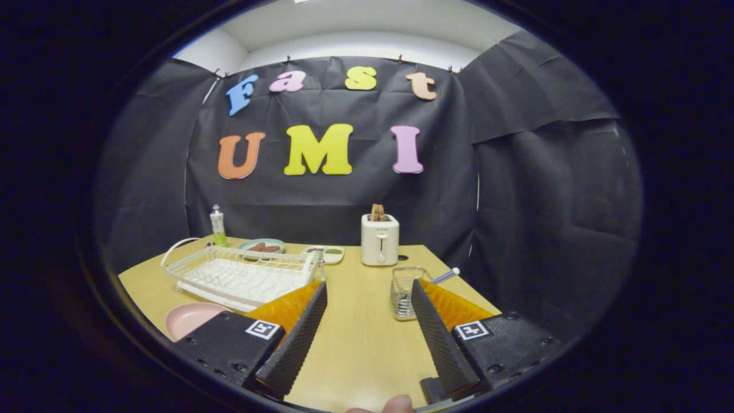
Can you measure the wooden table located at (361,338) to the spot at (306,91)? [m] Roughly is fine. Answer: It's about 1.27 meters.
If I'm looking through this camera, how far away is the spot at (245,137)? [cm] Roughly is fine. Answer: About 79 centimeters.
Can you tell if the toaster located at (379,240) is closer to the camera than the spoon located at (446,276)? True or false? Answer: false
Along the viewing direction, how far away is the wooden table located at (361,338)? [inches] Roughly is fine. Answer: Estimated at 9 inches.
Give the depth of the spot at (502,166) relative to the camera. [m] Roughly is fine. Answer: Roughly 0.75 meters.
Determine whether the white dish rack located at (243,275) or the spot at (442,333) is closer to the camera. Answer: The spot at (442,333), I think.
